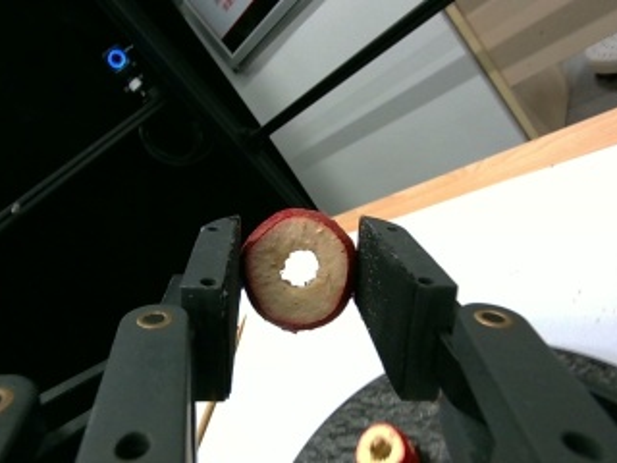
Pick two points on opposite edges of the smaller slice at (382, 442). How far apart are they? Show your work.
Real size ≈ 2.7 cm
Edges: (357, 442), (409, 442)
Size in the image = 409 - 357 = 52 px
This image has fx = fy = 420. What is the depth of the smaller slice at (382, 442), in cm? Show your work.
Depth = focal length × real size / size in the image = 420 × 2.7 / 52 = 21.8 cm
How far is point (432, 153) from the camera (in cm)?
150.6
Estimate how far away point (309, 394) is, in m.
0.33
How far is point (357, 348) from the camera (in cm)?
33.0
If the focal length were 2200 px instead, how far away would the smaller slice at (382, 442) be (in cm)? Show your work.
Depth = focal length × real size / size in the image = 2200 × 2.7 / 52 = 114.2 cm
